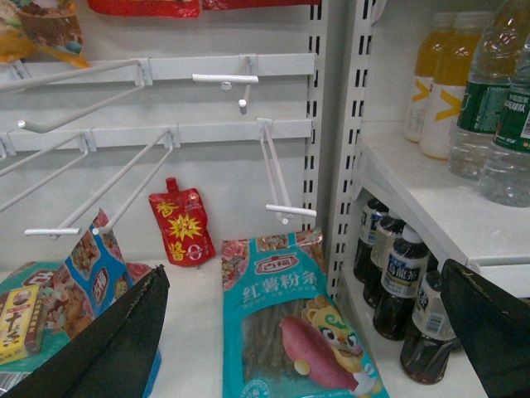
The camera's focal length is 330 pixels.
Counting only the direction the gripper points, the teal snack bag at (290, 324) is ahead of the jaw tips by 0.244 meters.
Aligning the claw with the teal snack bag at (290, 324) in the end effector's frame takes 0.017 meters right and 0.305 meters down.
